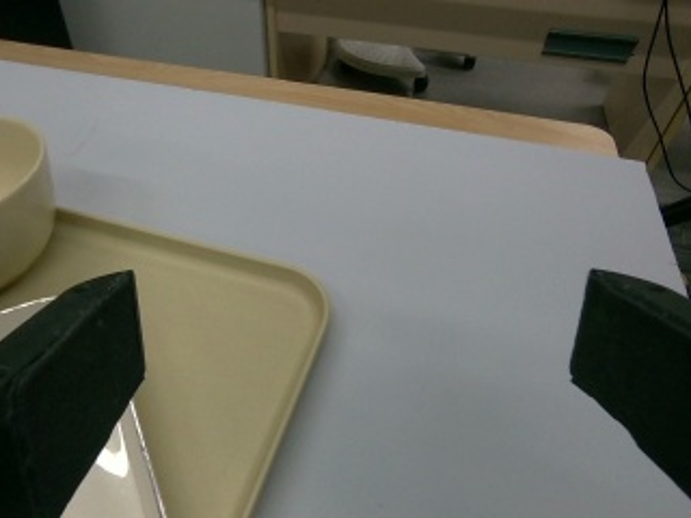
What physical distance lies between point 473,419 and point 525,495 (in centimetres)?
3.6

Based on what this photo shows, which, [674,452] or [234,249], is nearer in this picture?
[674,452]

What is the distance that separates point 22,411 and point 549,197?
35.1 centimetres

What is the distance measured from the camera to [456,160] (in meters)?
0.38

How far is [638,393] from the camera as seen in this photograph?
8.0 centimetres

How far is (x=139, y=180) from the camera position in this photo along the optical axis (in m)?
0.34

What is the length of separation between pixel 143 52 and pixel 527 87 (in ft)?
4.74

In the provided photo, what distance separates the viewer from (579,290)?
0.924 feet

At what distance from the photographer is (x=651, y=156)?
137.3 cm

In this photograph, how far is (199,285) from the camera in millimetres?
264

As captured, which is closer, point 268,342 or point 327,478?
point 327,478

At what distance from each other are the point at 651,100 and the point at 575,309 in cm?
134.9

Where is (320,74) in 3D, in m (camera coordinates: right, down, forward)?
(-0.104, -0.753, 1.907)

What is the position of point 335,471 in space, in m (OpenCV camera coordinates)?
(-0.004, 0.089, 0.197)

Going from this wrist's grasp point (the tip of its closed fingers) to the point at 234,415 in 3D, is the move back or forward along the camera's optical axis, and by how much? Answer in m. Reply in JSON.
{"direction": "forward", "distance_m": 0.097}

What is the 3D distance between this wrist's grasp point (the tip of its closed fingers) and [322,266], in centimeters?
17.2

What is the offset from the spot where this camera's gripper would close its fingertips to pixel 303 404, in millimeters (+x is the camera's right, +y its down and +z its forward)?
(-21, 62, 105)

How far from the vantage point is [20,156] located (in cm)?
26.8

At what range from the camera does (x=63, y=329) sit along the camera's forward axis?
0.07 metres

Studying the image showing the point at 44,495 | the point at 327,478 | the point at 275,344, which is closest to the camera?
the point at 44,495

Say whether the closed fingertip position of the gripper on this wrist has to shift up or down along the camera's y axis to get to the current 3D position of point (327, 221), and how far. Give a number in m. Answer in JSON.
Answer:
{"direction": "up", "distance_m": 0.032}

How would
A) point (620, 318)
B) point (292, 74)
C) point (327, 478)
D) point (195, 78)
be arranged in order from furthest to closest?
point (292, 74)
point (195, 78)
point (327, 478)
point (620, 318)

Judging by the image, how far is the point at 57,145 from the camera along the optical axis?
369 mm

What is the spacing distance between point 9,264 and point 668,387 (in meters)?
0.28

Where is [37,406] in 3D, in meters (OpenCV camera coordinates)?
(-0.041, 0.020, 0.059)

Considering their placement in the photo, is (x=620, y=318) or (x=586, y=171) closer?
(x=620, y=318)

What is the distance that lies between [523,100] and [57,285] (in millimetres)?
1861
